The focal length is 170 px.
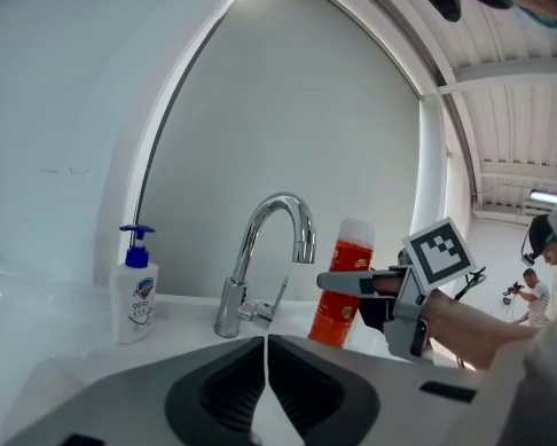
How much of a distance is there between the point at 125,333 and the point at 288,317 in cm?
36.0

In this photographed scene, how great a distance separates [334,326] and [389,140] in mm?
1058

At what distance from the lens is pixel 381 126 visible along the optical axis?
827 millimetres

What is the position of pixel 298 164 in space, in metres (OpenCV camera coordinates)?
(0.068, -0.197, 0.574)

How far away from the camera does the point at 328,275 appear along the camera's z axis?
0.223 metres

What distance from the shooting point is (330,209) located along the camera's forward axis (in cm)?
66.3

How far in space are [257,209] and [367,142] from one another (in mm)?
771

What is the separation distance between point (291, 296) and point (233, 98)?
0.683 m

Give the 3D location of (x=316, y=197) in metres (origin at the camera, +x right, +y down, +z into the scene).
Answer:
(0.138, -0.092, 0.623)

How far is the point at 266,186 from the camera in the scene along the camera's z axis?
521 mm

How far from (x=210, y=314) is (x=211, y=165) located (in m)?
0.368

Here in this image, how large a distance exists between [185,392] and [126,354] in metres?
0.231

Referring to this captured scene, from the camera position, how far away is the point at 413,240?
0.535 feet

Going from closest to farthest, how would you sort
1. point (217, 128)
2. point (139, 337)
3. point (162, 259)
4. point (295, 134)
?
point (139, 337) → point (162, 259) → point (217, 128) → point (295, 134)

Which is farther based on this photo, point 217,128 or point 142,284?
point 217,128

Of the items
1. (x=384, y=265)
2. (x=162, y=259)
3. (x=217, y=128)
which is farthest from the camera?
(x=384, y=265)

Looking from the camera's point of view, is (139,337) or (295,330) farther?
(295,330)

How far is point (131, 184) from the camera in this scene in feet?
1.046

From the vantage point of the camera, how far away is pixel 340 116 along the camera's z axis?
26.19 inches

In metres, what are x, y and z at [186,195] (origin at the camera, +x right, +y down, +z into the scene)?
(-0.234, -0.076, 0.409)

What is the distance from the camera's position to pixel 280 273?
1.856 ft

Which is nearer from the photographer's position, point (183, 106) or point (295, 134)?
point (183, 106)

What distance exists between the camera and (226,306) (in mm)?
266
